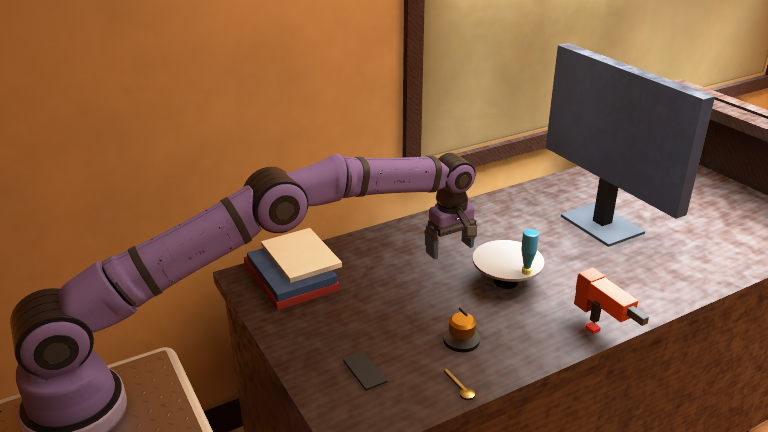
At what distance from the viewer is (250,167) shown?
2184 mm

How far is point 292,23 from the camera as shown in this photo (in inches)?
80.59

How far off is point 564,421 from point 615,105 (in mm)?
926

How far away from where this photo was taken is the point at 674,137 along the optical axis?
6.411 ft

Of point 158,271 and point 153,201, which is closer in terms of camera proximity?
point 158,271

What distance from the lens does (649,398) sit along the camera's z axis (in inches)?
80.70

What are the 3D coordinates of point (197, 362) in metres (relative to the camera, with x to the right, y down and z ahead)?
(-0.631, 0.496, 2.409)

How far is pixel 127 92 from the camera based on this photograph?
1.901 metres

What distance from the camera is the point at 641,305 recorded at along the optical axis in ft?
6.408

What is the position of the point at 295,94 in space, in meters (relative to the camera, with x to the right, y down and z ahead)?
(-0.267, -0.367, 2.151)

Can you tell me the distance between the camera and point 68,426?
1.303 m

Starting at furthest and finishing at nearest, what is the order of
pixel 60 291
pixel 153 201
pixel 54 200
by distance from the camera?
pixel 153 201 → pixel 54 200 → pixel 60 291

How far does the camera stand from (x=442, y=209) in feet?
5.221

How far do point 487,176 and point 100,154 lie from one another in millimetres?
1395

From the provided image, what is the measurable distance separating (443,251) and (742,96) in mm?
1960

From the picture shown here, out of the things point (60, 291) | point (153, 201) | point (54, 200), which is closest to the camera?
point (60, 291)

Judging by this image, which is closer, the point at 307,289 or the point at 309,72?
the point at 307,289

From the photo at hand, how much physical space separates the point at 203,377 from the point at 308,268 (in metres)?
0.740

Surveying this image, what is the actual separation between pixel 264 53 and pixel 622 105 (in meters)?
1.054

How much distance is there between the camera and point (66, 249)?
6.585 ft

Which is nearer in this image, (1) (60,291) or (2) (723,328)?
(1) (60,291)

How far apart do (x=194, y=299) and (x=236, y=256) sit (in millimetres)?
192

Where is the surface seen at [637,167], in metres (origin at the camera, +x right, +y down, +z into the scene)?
(0.747, -0.143, 2.099)
